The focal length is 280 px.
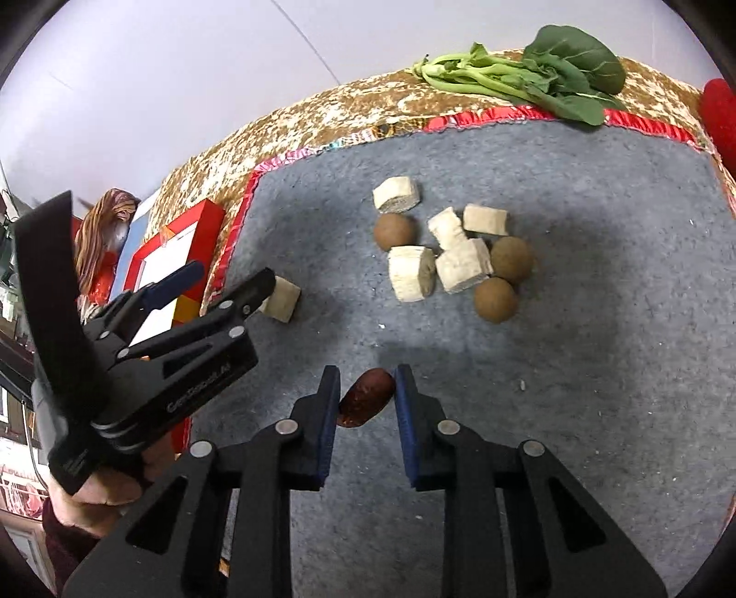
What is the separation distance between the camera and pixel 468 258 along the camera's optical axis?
4.99 inches

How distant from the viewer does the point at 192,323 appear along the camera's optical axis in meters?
0.12

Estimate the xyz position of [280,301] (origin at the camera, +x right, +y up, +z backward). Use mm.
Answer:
(-55, 2, -179)

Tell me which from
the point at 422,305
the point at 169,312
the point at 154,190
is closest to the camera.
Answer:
the point at 422,305

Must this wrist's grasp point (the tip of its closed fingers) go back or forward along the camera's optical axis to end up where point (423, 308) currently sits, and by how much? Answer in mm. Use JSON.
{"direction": "forward", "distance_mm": 22}

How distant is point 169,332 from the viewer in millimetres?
114

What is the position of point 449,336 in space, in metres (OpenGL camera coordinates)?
(0.043, -0.017, -0.140)

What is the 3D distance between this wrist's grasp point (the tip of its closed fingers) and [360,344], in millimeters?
34

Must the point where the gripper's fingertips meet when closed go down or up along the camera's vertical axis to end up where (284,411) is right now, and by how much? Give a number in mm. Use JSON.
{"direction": "down", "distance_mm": 30}

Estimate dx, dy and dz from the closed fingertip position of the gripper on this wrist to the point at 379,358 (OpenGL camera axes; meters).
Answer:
(0.007, 0.007, -0.023)

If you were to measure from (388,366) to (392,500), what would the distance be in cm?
7.2

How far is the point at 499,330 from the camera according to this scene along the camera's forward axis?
0.425 ft

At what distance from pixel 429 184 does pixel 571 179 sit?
3.57 inches

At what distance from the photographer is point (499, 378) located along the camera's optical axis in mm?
122

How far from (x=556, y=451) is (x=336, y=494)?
0.11 m

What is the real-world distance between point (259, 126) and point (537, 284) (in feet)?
1.19

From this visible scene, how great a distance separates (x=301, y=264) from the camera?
192 millimetres

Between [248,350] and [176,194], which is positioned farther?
[176,194]

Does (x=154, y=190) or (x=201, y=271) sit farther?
(x=154, y=190)

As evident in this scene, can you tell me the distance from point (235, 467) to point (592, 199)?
20.1 cm

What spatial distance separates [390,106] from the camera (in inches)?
8.16

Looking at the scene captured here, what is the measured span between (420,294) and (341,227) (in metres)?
0.08

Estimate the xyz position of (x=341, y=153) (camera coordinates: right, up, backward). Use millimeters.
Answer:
(-19, 119, -202)

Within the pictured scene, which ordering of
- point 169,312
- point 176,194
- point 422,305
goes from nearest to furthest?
1. point 422,305
2. point 169,312
3. point 176,194

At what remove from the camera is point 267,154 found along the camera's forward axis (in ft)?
0.88

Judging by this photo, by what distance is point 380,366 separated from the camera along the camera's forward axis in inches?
5.93

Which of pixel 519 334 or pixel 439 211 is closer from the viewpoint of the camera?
pixel 519 334
